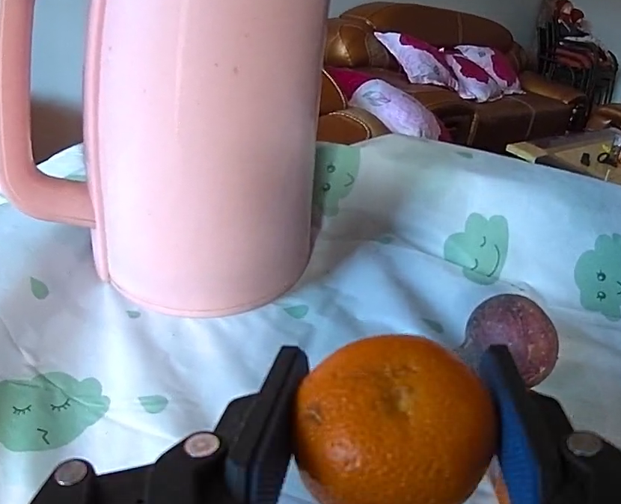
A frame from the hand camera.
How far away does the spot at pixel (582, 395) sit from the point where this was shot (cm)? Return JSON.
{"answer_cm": 20.6}
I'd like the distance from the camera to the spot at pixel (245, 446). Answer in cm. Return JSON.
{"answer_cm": 8.0}
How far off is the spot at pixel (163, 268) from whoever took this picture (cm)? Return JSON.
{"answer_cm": 23.3}
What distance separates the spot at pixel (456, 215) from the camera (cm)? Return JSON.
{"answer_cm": 29.9}
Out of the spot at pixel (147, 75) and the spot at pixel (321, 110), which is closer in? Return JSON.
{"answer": "spot at pixel (147, 75)"}
